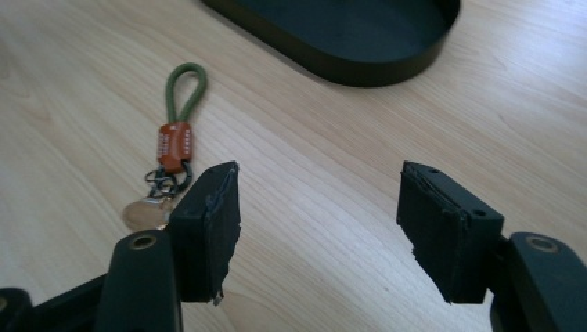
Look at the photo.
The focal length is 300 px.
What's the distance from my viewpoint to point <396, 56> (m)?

The camera is 0.27 m from point <396, 56>.

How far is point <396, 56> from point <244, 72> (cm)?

approx 14 cm

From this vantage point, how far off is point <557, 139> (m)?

Approximately 0.22 m.

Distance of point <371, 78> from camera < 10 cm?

No.

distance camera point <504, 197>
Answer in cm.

21 cm or so.

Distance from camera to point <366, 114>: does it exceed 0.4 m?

No.

